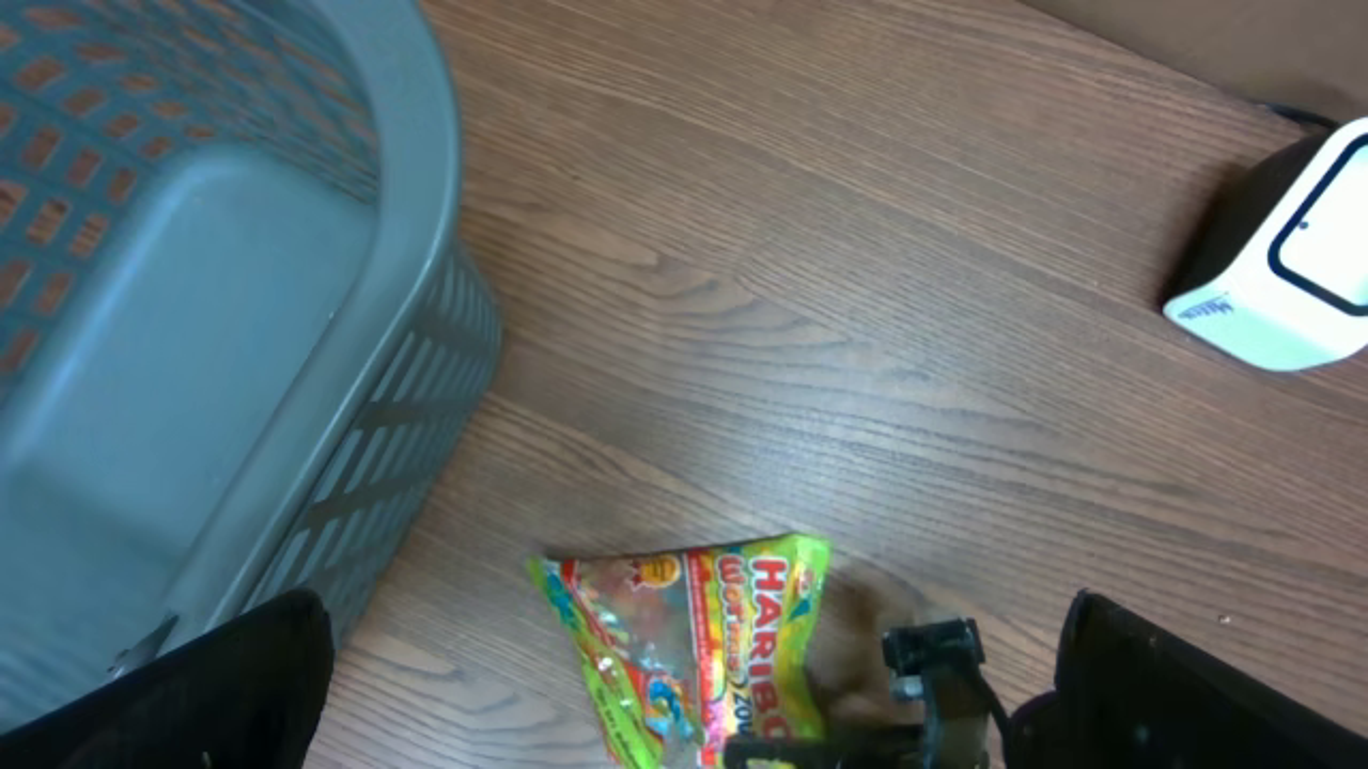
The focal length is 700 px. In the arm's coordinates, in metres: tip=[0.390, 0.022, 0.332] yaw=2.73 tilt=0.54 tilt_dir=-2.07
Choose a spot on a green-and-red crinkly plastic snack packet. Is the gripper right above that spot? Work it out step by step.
Green-and-red crinkly plastic snack packet: pixel (691, 620)
Spot straight below the gripper: (660, 483)
Offset right in the image ≈ 0.018 m
Offset up in the image ≈ -0.074 m
Image right, in the arm's axes = (cos(yaw), sin(yaw)) = (cos(2.73), sin(2.73)) = (-0.916, 0.400)
Image up, in the arm's axes = (-sin(yaw), cos(yaw)) = (-0.400, -0.916)
Move = offset right * image right + offset up * image up = 0.018 * (-0.916, 0.400) + (-0.074) * (-0.400, -0.916) = (0.013, 0.075) m
New position = tip + move = (0.390, 0.022) + (0.013, 0.075) = (0.403, 0.097) m
Length of the move = sqrt(0.013^2 + 0.075^2) = 0.076 m
Lined up (within 0.02 m)? 0.076 >= 0.02, so no
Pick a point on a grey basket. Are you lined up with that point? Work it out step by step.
Grey basket: pixel (249, 321)
Spot straight below the gripper: (660, 483)
Offset right in the image ≈ -0.258 m
Offset up in the image ≈ 0.099 m
Image right, in the arm's axes = (cos(yaw), sin(yaw)) = (cos(2.73), sin(2.73)) = (-0.916, 0.400)
Image up, in the arm's axes = (-sin(yaw), cos(yaw)) = (-0.400, -0.916)
Move = offset right * image right + offset up * image up = -0.258 * (-0.916, 0.400) + 0.099 * (-0.400, -0.916) = (0.197, -0.194) m
New position = tip + move = (0.390, 0.022) + (0.197, -0.194) = (0.587, -0.172) m
Length of the move = sqrt(0.197^2 + (-0.194)^2) = 0.276 m
Lined up (within 0.02 m)? 0.276 >= 0.02, so no
